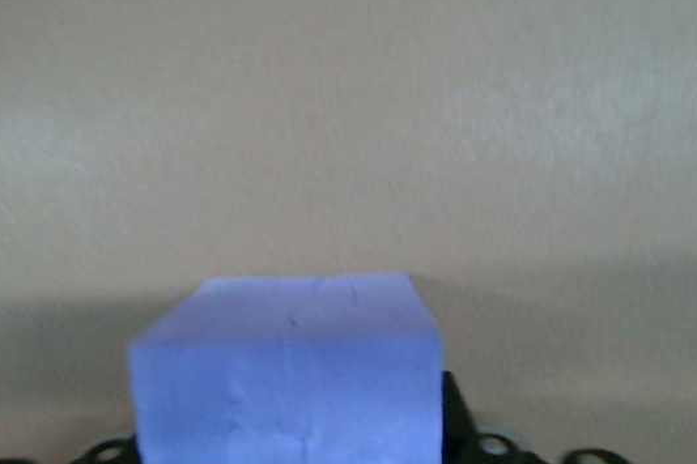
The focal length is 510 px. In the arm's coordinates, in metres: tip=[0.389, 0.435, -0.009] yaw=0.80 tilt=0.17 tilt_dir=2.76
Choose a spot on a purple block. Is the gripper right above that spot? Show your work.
Purple block: at (287, 392)
Spot straight below the gripper: (316, 388)
Offset right in the picture ≈ 0.003 m
Offset up in the picture ≈ 0.021 m
Picture right, in the arm's axes = (cos(yaw), sin(yaw)) = (cos(0.80), sin(0.80)) = (0.697, 0.717)
Picture up, in the arm's axes = (-sin(yaw), cos(yaw)) = (-0.717, 0.697)
Move = offset right × picture right + offset up × picture up = 0.003 × (0.697, 0.717) + 0.021 × (-0.717, 0.697) = (-0.013, 0.017) m
Goal = tip + move = (0.389, 0.435) + (-0.013, 0.017) = (0.376, 0.452) m
Distance to move = √((-0.013)² + 0.017²) = 0.021 m
Lined up (within 0.02 m)? 0.021 ≥ 0.02, so no
